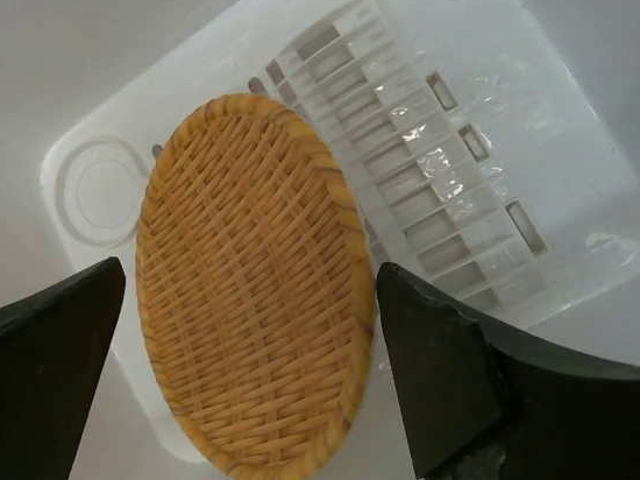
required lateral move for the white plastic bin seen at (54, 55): left
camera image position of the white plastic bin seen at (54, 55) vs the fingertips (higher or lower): higher
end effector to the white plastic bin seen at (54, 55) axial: 5 inches
